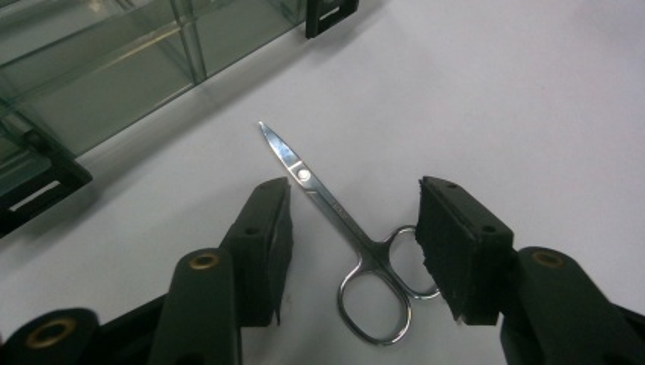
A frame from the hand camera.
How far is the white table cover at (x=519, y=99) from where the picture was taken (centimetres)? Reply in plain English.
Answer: The camera is separated from the white table cover at (x=519, y=99) by 15 centimetres.
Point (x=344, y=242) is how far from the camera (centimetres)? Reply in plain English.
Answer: Relative to the camera, point (x=344, y=242) sits at a depth of 11 centimetres.
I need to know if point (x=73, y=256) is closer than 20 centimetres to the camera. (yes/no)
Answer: Yes
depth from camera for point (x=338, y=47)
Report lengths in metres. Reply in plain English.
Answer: Point (x=338, y=47) lies at roughly 0.14 metres from the camera.
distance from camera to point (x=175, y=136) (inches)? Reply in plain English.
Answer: Point (x=175, y=136) sits 4 inches from the camera.
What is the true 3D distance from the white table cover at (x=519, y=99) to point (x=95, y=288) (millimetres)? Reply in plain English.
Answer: The distance of the white table cover at (x=519, y=99) from point (x=95, y=288) is about 181 millimetres.
